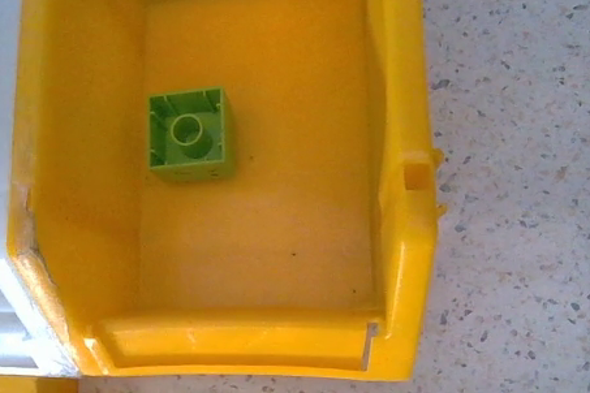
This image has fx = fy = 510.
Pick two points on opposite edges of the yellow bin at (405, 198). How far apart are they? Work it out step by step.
Actual span ≈ 12.5 cm
Edge pixels: (7, 159), (438, 166)
Apparent span = √((438 − 7)² + (166 − 159)²) = 431 px
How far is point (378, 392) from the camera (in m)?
0.20
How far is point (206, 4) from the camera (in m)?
0.23
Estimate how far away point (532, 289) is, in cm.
19.4
